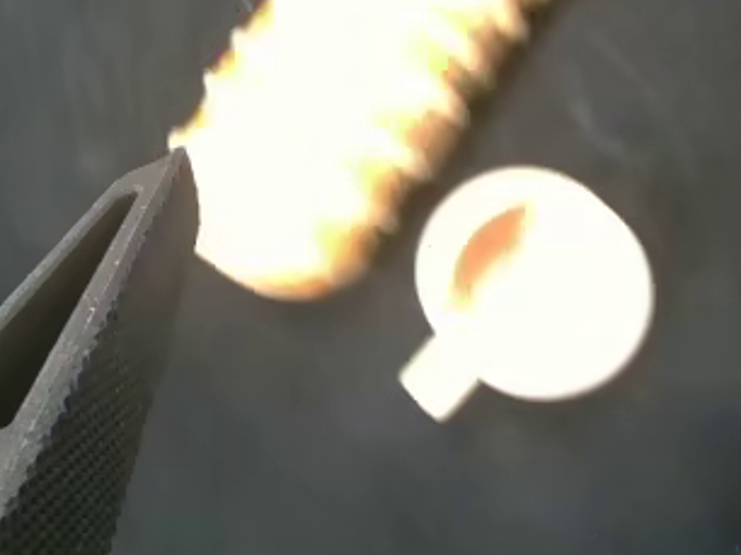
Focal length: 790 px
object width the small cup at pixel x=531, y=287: 6 cm
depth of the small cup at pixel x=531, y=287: 23 cm
